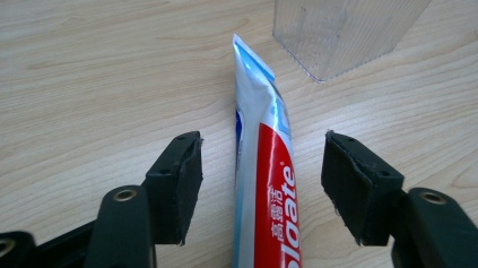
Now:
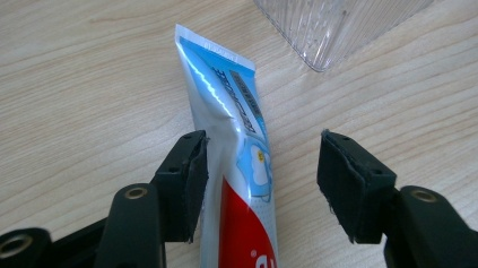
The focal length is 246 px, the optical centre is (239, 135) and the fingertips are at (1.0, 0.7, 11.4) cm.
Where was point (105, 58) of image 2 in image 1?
[166, 61]
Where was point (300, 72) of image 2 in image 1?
[305, 82]
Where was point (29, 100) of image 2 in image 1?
[106, 82]
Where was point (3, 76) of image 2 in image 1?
[88, 66]
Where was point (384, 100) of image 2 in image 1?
[364, 103]
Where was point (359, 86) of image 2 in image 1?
[346, 94]
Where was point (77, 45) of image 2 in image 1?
[145, 52]
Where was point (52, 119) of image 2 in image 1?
[122, 96]
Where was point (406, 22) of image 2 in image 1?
[376, 59]
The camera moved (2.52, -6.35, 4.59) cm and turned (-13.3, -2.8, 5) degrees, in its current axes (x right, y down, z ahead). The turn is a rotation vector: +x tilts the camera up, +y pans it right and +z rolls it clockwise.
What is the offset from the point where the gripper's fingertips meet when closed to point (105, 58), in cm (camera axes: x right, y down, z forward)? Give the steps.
Same point in image 1: (166, 61)
Lens distortion: small
Without the rotation = (166, 61) rotated by (13.3, 2.8, -5) degrees = (163, 2)
Shift in x = 163 - 105 = 58 px
Pixels from centre = 163 - 239 = -76 px
Depth = (focal length · move right - pixels from centre · move ahead) / shift = (246 · 2.52 - (-76) · 4.59) / 58 = (619.92 - (-348.84)) / 58 = 968.76 / 58 = 16.7 cm
Right of the camera = (x - centre x) · depth / focal length = (105 - 239) · 16.7 / 246 = -9.1 cm
Down from the camera = (y - centre y) · depth / focal length = (58 - 135) · 16.7 / 246 = -5.2 cm
From the fingertips = (right, down, depth) - fingertips = (-9.1, -5.2, 16.7) - (1.0, 0.7, 11.4) = (-10.1, -5.9, 5.3) cm
If I closed now, would that point be between the fingertips? no
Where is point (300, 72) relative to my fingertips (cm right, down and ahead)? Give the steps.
Same point in image 1: (305, 82)
Lens distortion: small
Without the rotation = (305, 82) rotated by (13.3, 2.8, -5) degrees = (316, 10)
Shift in y = 10 - 72 = -62 px
Pixels from centre = 10 - 135 = -125 px
Depth = (focal length · move down - pixels from centre · move ahead) / shift = (246 · (-6.35) - (-125) · 4.59) / (-62) = (-1562.1 - (-573.75)) / (-62) = -988.35 / (-62) = 15.9 cm
Right of the camera = (x - centre x) · depth / focal length = (300 - 239) · 15.9 / 246 = 3.9 cm
Down from the camera = (y - centre y) · depth / focal length = (72 - 135) · 15.9 / 246 = -4.1 cm
From the fingertips = (right, down, depth) - fingertips = (3.9, -4.1, 15.9) - (1.0, 0.7, 11.4) = (2.9, -4.8, 4.5) cm
If I closed now, would that point be between the fingertips? no
